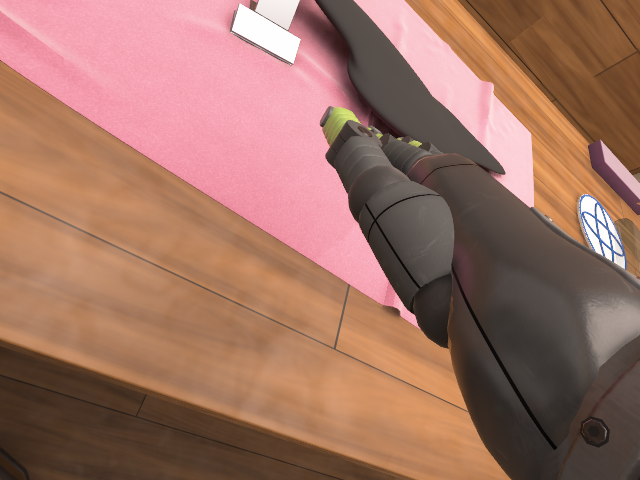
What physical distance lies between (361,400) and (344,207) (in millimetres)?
193

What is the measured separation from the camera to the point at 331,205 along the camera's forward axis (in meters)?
0.404

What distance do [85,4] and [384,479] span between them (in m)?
1.334

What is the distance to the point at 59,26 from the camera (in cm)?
30.1

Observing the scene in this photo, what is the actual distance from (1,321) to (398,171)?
244 millimetres

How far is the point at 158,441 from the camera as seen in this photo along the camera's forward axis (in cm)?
88.1

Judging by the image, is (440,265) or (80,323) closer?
(440,265)

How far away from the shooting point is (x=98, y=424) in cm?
82.9

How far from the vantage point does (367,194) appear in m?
0.122

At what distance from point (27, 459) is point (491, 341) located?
99.5 cm

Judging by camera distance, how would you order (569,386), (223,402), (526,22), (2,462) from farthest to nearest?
(526,22) → (2,462) → (223,402) → (569,386)

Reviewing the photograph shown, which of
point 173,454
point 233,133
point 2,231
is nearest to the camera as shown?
point 2,231

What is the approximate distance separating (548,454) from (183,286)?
0.876ft

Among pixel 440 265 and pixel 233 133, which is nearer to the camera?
pixel 440 265

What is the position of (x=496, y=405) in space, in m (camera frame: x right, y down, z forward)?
(0.034, 0.031, 0.073)

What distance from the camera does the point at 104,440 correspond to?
826mm

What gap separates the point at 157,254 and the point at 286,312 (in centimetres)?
11.6

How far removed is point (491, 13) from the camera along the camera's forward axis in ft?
4.488

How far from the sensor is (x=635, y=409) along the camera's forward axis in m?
0.053

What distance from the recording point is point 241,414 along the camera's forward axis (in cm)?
28.4

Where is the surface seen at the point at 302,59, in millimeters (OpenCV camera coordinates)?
(-21, -213, 450)

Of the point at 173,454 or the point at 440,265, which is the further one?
the point at 173,454

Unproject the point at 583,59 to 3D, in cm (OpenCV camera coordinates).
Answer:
(97.8, -67.0, 142.0)
